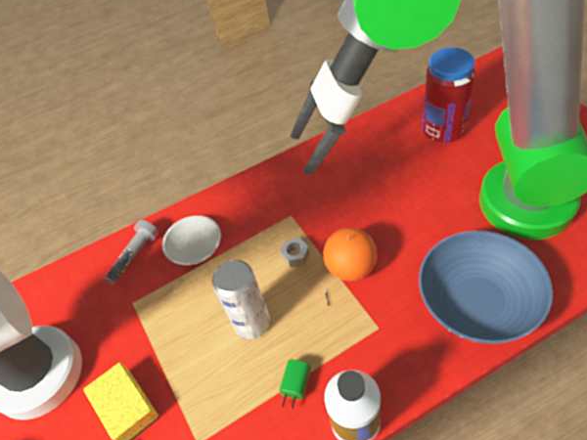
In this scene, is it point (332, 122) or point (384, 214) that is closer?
point (332, 122)

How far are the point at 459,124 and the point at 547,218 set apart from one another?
222 mm

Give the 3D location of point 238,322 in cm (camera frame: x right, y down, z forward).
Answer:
(-7.3, 13.6, 71.6)

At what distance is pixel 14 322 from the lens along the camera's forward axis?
0.629 meters

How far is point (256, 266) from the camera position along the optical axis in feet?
2.738

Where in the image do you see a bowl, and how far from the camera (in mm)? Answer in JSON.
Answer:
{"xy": [191, 240], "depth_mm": 877}

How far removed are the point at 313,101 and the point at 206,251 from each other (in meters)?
0.298

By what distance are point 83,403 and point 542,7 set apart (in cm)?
73.6

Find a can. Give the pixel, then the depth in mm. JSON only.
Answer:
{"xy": [242, 298], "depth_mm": 667}

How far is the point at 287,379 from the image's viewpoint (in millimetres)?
692

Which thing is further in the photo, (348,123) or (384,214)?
(348,123)

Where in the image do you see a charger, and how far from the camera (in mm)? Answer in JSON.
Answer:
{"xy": [294, 380], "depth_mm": 690}

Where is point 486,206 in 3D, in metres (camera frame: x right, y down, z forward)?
(0.296, -0.020, 0.814)

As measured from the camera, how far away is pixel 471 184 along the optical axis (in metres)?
0.876

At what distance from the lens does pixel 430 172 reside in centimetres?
90.2

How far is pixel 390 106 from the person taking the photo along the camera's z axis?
1.012m

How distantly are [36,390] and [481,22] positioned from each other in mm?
2594

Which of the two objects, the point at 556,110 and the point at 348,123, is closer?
the point at 556,110

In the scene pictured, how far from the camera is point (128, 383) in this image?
708mm

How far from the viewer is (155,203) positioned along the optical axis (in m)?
2.198

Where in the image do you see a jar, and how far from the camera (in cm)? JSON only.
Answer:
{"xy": [448, 94], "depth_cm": 84.5}
